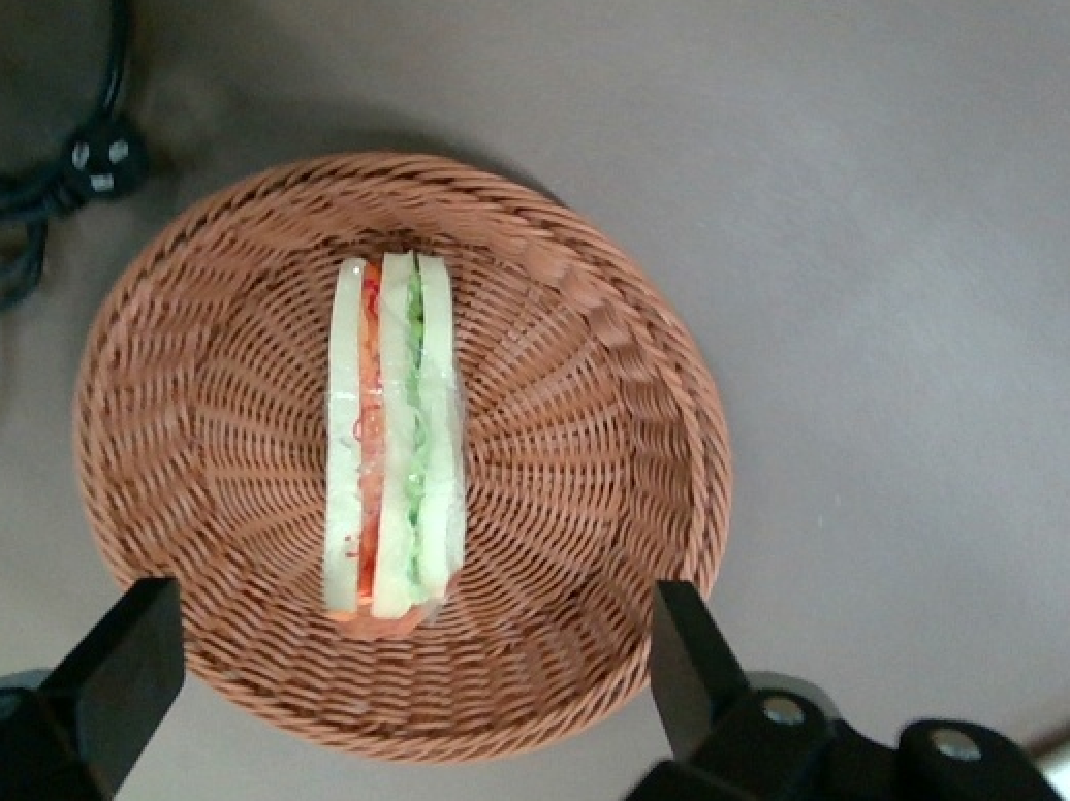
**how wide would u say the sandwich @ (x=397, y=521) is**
Looks like 5.0 cm.

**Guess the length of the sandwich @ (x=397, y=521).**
Estimated 15.3 cm.

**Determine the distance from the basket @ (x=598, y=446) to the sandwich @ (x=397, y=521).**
Approximately 12.5 cm.

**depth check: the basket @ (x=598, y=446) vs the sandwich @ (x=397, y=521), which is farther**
That's the basket.

